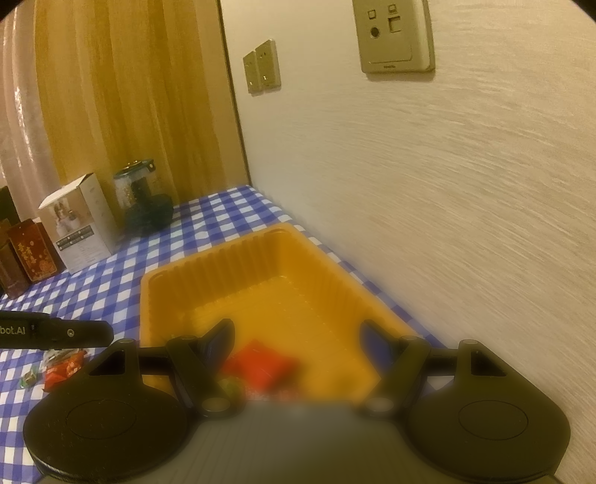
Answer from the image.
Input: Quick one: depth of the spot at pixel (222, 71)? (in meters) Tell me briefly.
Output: That's 0.576m.
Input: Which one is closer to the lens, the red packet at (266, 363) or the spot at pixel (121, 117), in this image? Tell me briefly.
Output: Should be the red packet at (266, 363).
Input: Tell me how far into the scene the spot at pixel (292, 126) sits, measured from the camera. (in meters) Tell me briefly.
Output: 0.401m or so.
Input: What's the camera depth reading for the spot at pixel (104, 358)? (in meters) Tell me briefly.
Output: Around 0.068m.
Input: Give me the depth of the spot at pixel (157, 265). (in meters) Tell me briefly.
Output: Approximately 0.470m.
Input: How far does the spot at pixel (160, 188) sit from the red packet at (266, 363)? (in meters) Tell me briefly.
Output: Somewhere around 0.493m.
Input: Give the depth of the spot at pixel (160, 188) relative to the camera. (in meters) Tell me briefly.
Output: The spot at pixel (160, 188) sits about 0.558m away.
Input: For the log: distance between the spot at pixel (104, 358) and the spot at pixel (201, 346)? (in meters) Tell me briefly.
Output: I get 0.036m.
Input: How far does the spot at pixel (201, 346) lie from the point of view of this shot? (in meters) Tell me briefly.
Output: Estimated at 0.093m.
